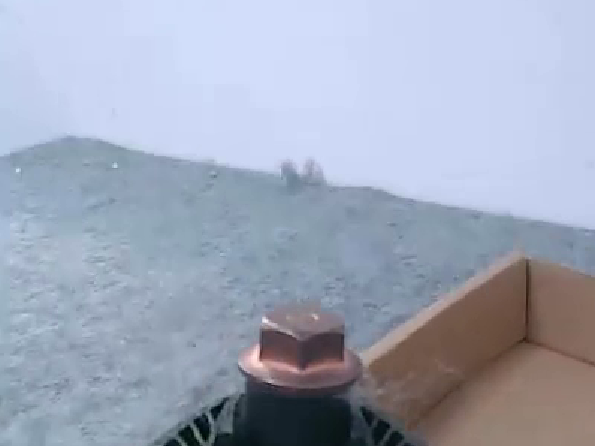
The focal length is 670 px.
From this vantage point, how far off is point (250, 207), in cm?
It's roughly 47.0 cm from the lens.
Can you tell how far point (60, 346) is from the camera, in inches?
I'd estimate 12.5 in.
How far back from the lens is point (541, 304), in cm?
I'd say 27.4 cm.
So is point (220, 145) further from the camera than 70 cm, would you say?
No
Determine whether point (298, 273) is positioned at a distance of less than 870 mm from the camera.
Yes
